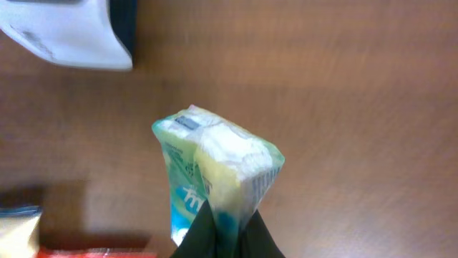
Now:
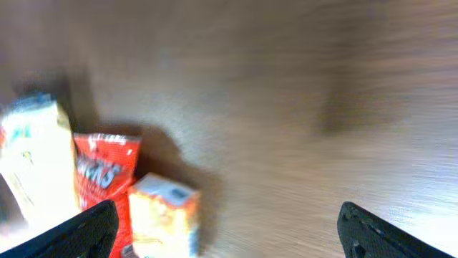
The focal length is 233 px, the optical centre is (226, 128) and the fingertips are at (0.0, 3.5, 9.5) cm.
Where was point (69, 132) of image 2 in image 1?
[36, 249]
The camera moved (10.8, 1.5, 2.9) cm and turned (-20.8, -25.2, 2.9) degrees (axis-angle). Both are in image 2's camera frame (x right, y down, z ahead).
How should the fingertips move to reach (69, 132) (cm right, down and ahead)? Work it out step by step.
Match in image 1: (36, 249)
Lens distortion: small
Without the rotation = (36, 249) rotated by (20.8, 25.2, -2.9) degrees = (181, 146)
Parallax in x = 181 - 69 = 112 px
Pixels from centre = 181 - 226 = -45 px
Depth = (focal length · move right - pixels from centre · move ahead) / parallax = (233 · 10.8 - (-45) · 2.9) / 112 = (2516.4 - (-130.5)) / 112 = 2646.9 / 112 = 23.6 cm
Right of the camera ≈ -16.1 cm
Down from the camera ≈ 0.4 cm
From the fingertips = (right, down, depth) - fingertips = (-16.1, 0.4, 23.6) - (0.0, 3.5, 9.5) = (-16.1, -3.1, 14.1) cm
Between the fingers? no
